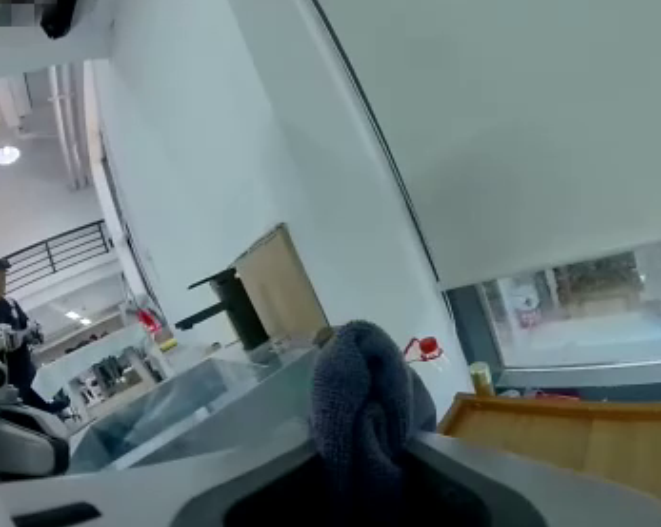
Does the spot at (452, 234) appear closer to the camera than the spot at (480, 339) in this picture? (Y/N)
Y
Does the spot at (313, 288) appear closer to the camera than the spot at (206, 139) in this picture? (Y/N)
Y
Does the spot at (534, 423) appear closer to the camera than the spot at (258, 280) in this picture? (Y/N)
Y
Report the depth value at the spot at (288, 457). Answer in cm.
7.2 cm
